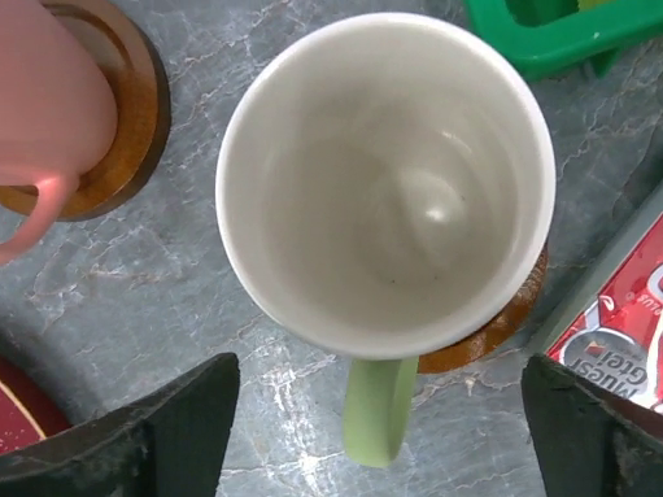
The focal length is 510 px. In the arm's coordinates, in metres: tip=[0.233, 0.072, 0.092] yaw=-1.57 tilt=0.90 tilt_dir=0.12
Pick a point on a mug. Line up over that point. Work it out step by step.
Mug: pixel (43, 97)
Spot straight below the gripper: (378, 366)
Error right in the picture ~ -0.127 m
Error up in the picture ~ 0.095 m
Picture right, in the arm's axes = (cos(yaw), sin(yaw)) = (cos(-1.57), sin(-1.57)) = (0.001, -1.000)
Picture up, in the arm's axes = (-sin(yaw), cos(yaw)) = (1.000, 0.001)
Move = error right * picture right + error up * picture up = -0.127 * (0.001, -1.000) + 0.095 * (1.000, 0.001) = (0.095, 0.127) m
New position = tip + move = (0.233, 0.072) + (0.095, 0.127) = (0.328, 0.199) m
Distance to move = sqrt(0.095**2 + 0.127**2) = 0.159 m
Lined up already (within 0.02 m)? 0.159 >= 0.02, so no
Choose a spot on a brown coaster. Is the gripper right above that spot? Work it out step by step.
Brown coaster: pixel (123, 52)
Spot straight below the gripper: (378, 366)
Error right in the picture ~ -0.128 m
Error up in the picture ~ 0.136 m
Picture right, in the arm's axes = (cos(yaw), sin(yaw)) = (cos(-1.57), sin(-1.57)) = (0.001, -1.000)
Picture up, in the arm's axes = (-sin(yaw), cos(yaw)) = (1.000, 0.001)
Move = error right * picture right + error up * picture up = -0.128 * (0.001, -1.000) + 0.136 * (1.000, 0.001) = (0.136, 0.128) m
New position = tip + move = (0.233, 0.072) + (0.136, 0.128) = (0.369, 0.200) m
Distance to move = sqrt(0.136**2 + 0.128**2) = 0.187 m
Lined up (within 0.02 m)? 0.187 >= 0.02, so no
